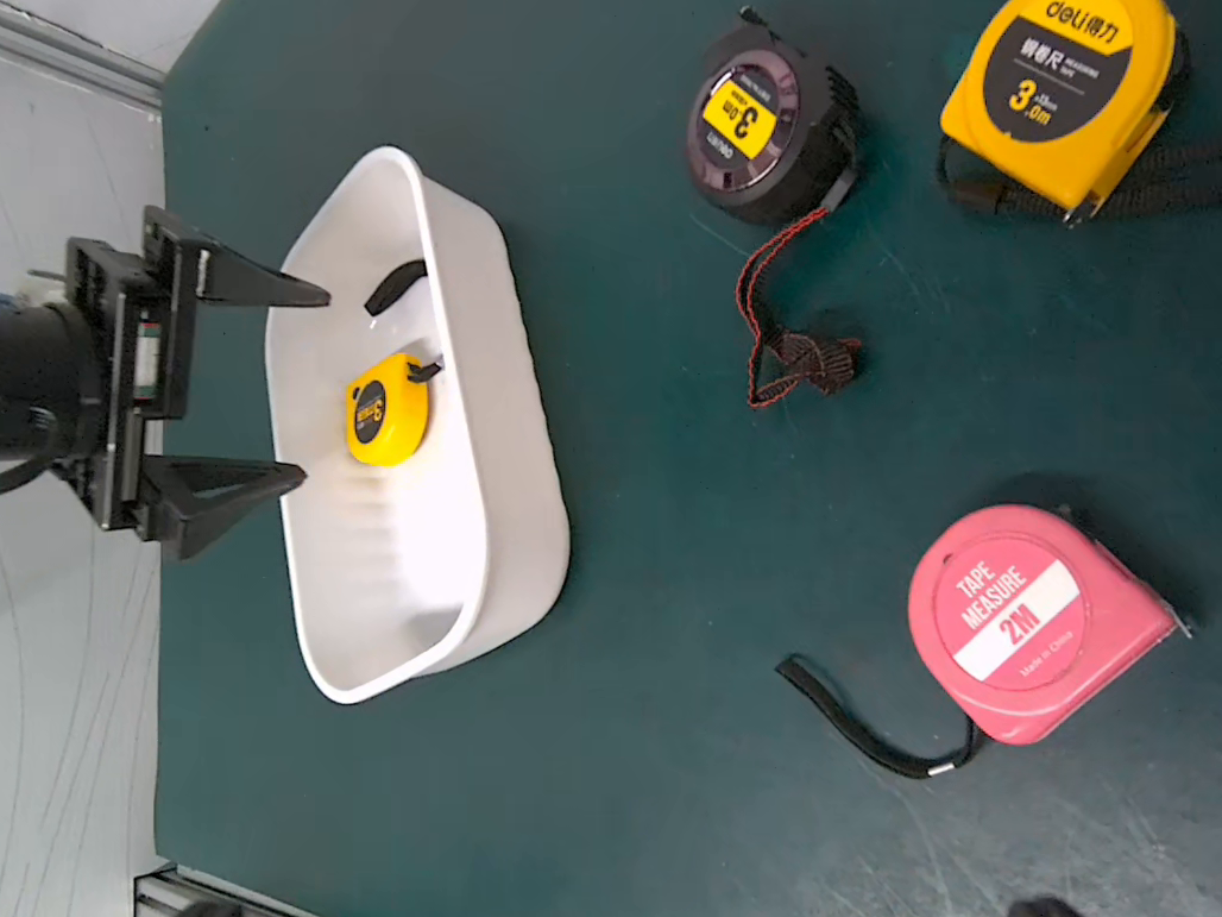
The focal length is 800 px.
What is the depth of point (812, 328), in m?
0.31
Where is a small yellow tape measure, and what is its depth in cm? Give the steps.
Position in the image: (1060, 99)
Opposite edges: (993, 21), (1156, 131)
Span in the image = sqrt((1156 - 993)^2 + (131 - 21)^2) = 197 px
True span: about 5.8 cm
Depth = focal length * true span / span in the image = 800 * 5.8 / 197 = 23.6 cm
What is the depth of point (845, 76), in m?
0.30
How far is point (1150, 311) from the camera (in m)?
0.23
